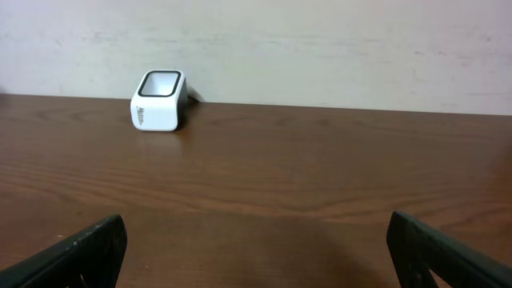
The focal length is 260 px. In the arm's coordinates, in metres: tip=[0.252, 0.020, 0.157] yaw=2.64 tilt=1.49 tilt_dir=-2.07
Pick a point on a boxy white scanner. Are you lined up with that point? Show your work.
Boxy white scanner: pixel (158, 100)
Going straight down, the gripper lands: below the image
Error right in the image ≈ -0.175 m
Error up in the image ≈ 0.381 m
Image right, in the arm's axes = (cos(yaw), sin(yaw)) = (cos(2.64), sin(2.64)) = (-0.877, 0.481)
Image up, in the arm's axes = (-sin(yaw), cos(yaw)) = (-0.481, -0.877)
Move = error right × image right + error up × image up = -0.175 × (-0.877, 0.481) + 0.381 × (-0.481, -0.877) = (-0.030, -0.418) m
New position = tip + move = (0.252, 0.020) + (-0.030, -0.418) = (0.222, -0.398) m
Distance to move = √((-0.030)² + (-0.418)²) = 0.419 m
Lined up (within 0.02 m)? 0.419 ≥ 0.02, so no
